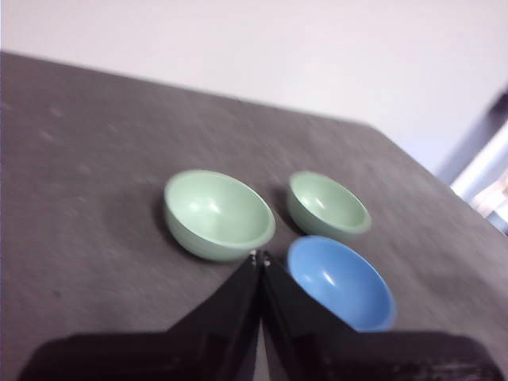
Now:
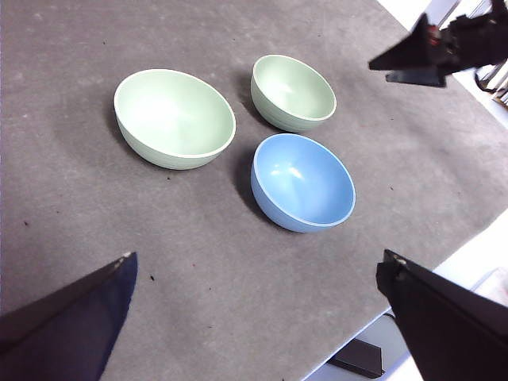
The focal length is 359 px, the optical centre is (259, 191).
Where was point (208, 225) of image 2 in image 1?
hidden
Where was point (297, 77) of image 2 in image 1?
[330, 195]
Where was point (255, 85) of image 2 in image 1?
[292, 196]
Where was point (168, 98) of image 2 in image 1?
[212, 197]
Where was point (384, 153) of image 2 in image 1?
[421, 276]
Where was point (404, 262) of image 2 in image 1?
on the gripper
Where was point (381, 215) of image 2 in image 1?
hidden
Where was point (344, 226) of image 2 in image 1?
hidden
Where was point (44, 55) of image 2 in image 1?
[109, 155]
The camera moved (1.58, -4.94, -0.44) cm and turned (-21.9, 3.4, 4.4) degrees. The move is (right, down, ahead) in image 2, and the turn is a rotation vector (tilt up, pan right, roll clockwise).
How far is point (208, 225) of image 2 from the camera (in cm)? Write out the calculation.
Match in image 1: hidden, so can't triangulate
Depth by eye ≈ 40.9 cm
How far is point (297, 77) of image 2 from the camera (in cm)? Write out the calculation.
Match in image 1: (330, 195)
Lens distortion: small
Corrected for the turn = (330, 195) rotated by (21.9, -3.4, -4.4) degrees = (307, 47)
Disparity in y = 47 - 77 = -30 px
Pixels from centre = 47 - 191 = -144 px
Depth = (focal length · move down - pixels from centre · move ahead) / disparity = (359 · (-4.94) - (-144) · (-0.44)) / (-30) = (-1773.46 - 63.36) / (-30) = -1836.82 / (-30) = 61.2 cm
